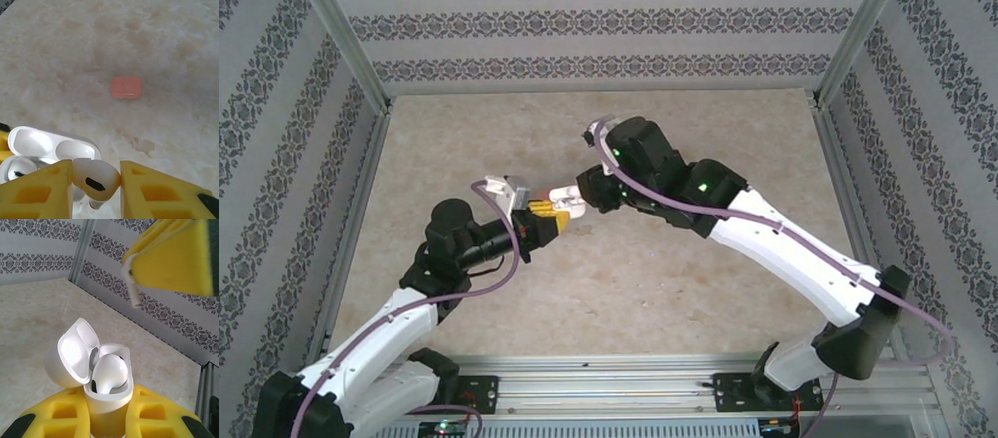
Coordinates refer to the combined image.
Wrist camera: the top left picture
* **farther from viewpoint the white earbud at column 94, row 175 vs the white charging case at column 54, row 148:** the white charging case
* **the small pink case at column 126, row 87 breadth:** 5.9 cm
